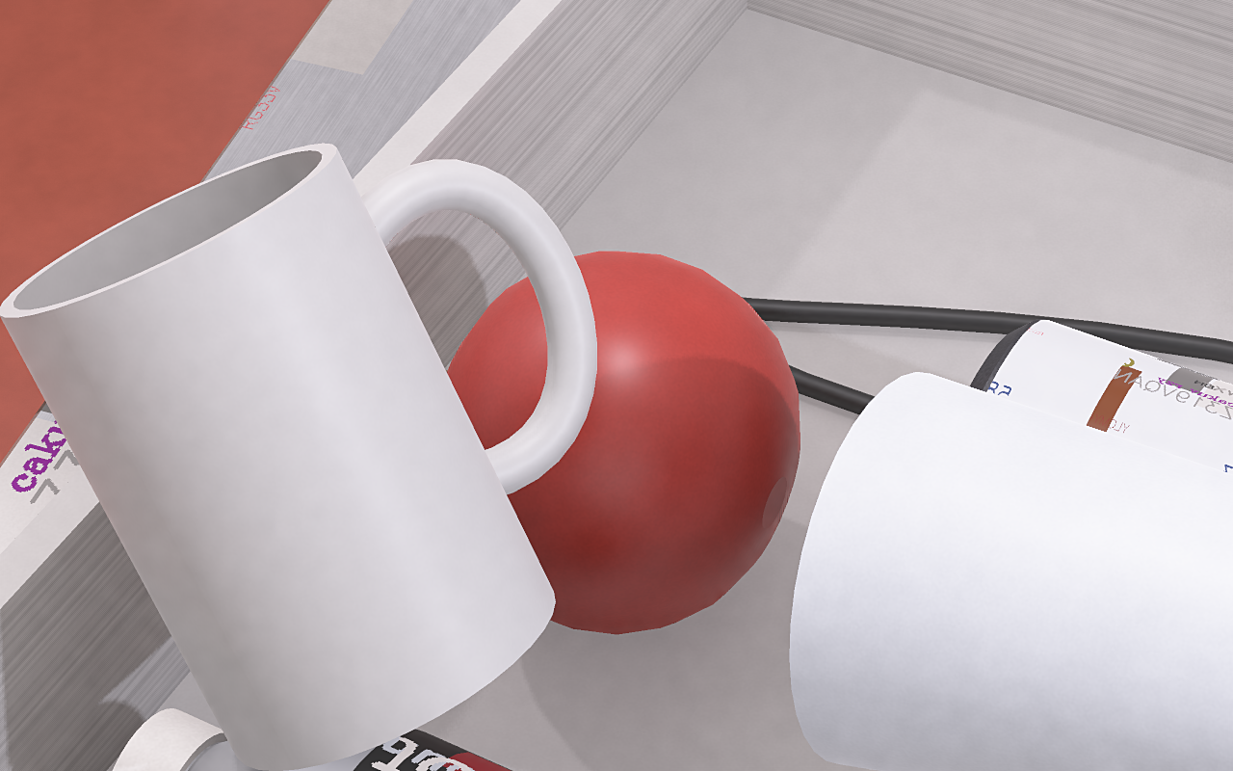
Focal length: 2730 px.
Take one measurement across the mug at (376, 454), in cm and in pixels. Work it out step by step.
Real size ≈ 11.4 cm
Endpoints: (226, 172), (496, 677)
Apparent size = √((496 − 226)² + (677 − 172)²) = 573 px
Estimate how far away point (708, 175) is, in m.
0.73
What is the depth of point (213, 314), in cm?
47.7
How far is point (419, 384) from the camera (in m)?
0.50
